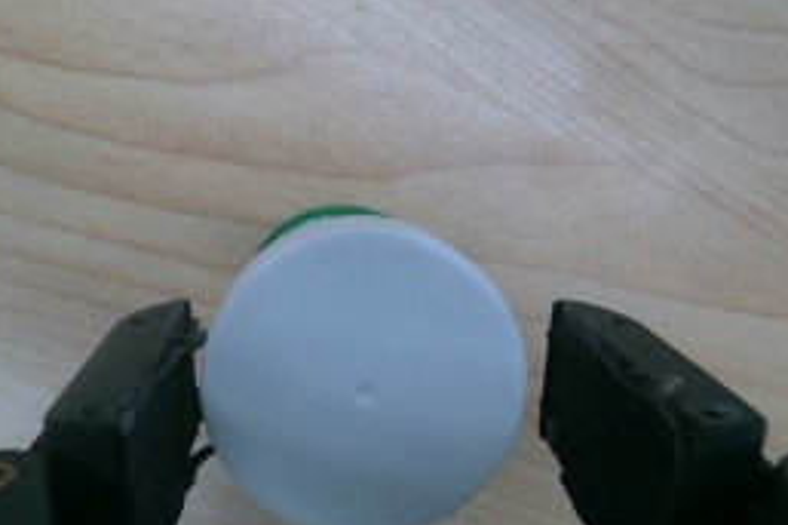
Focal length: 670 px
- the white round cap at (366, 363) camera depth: 8.0 cm
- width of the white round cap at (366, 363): 3.9 cm
